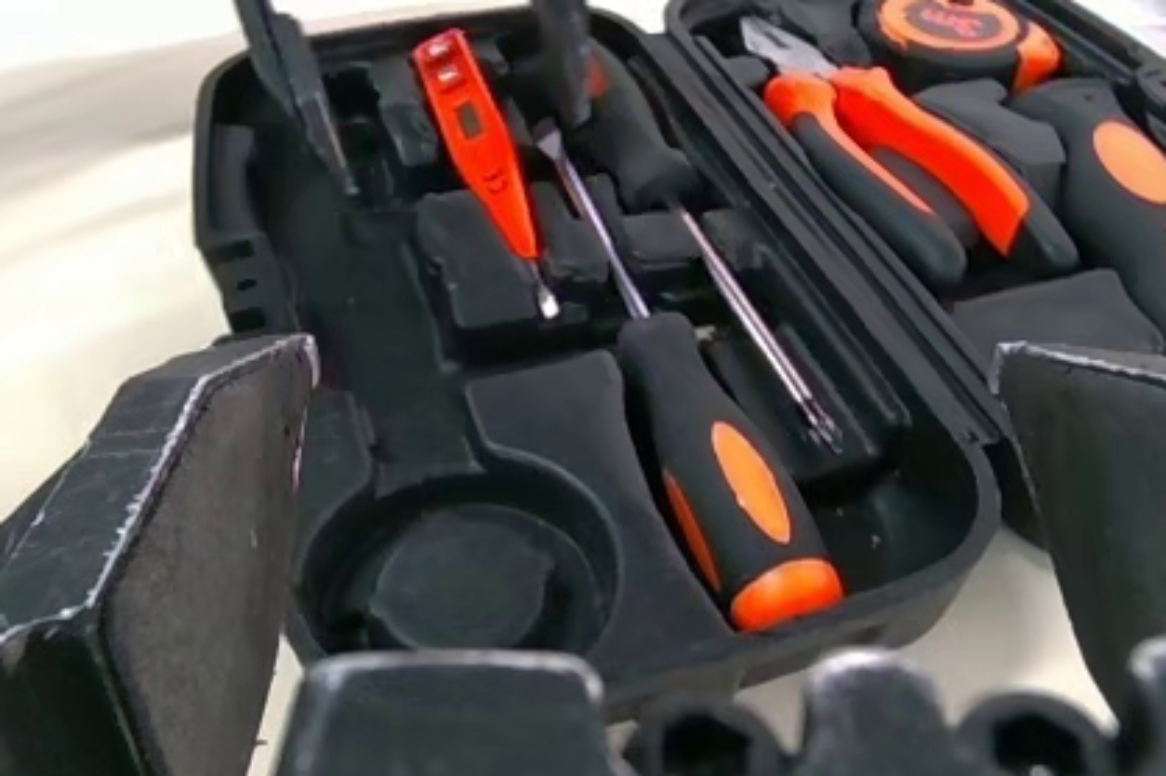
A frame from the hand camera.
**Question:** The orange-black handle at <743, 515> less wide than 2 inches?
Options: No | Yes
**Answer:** Yes

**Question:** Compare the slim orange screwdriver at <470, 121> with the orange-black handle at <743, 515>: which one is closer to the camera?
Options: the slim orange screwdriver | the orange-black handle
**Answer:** the orange-black handle

